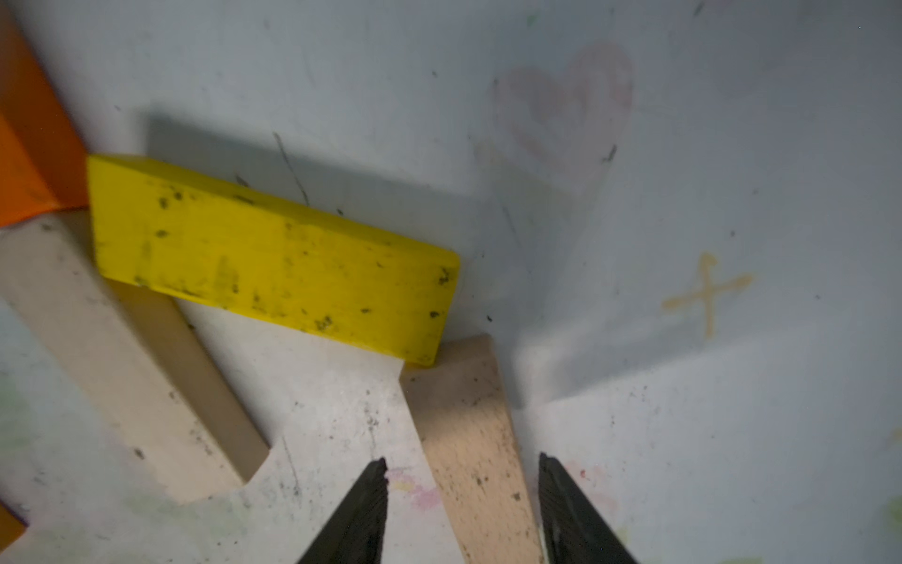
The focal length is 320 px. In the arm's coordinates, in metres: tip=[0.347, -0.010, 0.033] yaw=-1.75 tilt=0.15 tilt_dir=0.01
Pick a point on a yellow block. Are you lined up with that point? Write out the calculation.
Yellow block: pixel (195, 238)
Where the gripper would land: (458, 457)
Gap right in the image ≈ -0.068 m
Gap up in the image ≈ 0.065 m
Image right, in the arm's axes = (cos(yaw), sin(yaw)) = (cos(-1.75), sin(-1.75)) = (-0.178, -0.984)
Image up, in the arm's axes = (-sin(yaw), cos(yaw)) = (0.984, -0.178)
Move = gap right × image right + gap up × image up = -0.068 × (-0.178, -0.984) + 0.065 × (0.984, -0.178) = (0.076, 0.055) m
New position = tip + move = (0.347, -0.010) + (0.076, 0.055) = (0.423, 0.045) m
Distance to move = √(0.076² + 0.055²) = 0.094 m
Lined up (within 0.02 m)? 0.094 ≥ 0.02, so no
